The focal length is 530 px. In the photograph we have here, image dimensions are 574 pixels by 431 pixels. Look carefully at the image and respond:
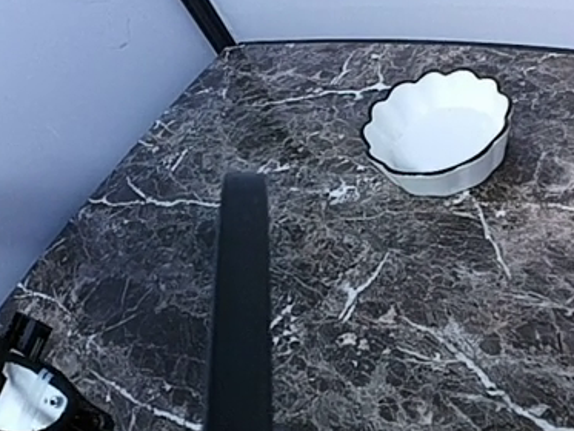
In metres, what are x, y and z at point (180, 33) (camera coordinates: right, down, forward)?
(-0.178, -0.312, 0.852)

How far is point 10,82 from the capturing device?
2.169 feet

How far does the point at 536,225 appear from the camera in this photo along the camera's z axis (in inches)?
15.21

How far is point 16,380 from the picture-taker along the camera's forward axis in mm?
293

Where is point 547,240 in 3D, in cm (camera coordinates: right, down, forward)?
(20.0, 1.9, 37.3)

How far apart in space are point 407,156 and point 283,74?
0.288 m

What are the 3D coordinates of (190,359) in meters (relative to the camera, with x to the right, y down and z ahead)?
(-0.086, 0.129, 0.455)

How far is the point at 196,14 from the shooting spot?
2.801 ft

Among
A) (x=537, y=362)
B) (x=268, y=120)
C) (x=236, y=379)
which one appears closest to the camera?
(x=236, y=379)

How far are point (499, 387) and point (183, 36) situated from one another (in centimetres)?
75.4

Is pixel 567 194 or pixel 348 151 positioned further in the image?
pixel 348 151

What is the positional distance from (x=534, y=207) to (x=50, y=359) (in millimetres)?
518

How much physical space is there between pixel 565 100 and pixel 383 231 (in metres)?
0.221

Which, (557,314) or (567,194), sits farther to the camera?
(567,194)

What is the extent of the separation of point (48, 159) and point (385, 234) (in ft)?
1.731

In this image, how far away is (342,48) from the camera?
0.688m

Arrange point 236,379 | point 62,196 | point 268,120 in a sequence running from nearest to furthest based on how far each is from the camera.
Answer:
point 236,379 → point 268,120 → point 62,196

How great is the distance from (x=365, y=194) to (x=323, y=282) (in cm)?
9.9

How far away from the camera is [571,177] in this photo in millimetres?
397

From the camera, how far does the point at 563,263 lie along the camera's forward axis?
35.5 cm

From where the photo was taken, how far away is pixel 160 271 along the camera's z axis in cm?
55.1

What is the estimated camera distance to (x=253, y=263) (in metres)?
0.076

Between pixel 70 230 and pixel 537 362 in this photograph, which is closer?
pixel 537 362
